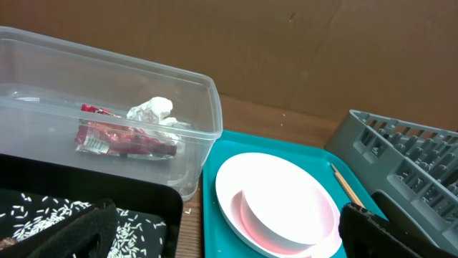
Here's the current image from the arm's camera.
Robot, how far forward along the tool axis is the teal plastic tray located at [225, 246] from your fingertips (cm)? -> 10.9 cm
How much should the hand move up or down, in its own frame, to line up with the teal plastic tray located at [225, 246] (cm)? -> down 16.4 cm
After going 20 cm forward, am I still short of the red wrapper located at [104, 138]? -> no
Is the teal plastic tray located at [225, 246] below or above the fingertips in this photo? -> below
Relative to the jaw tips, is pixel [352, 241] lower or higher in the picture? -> lower
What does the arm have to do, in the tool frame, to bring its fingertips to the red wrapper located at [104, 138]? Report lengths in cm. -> left 12.7 cm, then down 3.9 cm, then forward 13.5 cm
